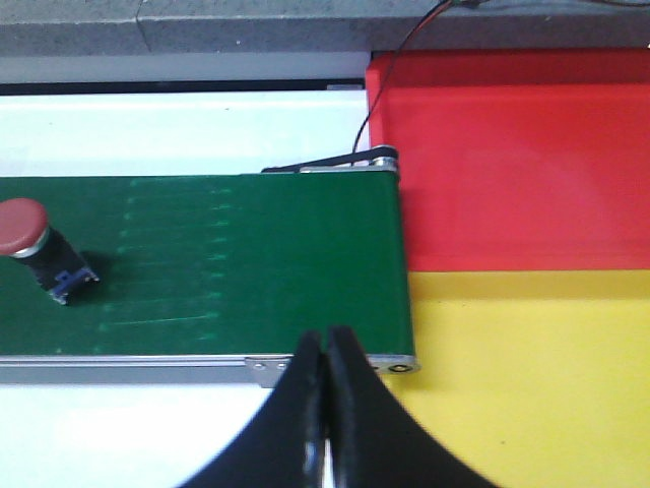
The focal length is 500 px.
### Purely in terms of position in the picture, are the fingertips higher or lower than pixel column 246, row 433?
Higher

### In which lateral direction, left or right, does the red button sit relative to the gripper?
Left

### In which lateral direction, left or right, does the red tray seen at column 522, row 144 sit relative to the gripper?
Right

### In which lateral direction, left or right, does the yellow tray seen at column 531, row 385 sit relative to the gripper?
Right

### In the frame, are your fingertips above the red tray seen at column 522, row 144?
No

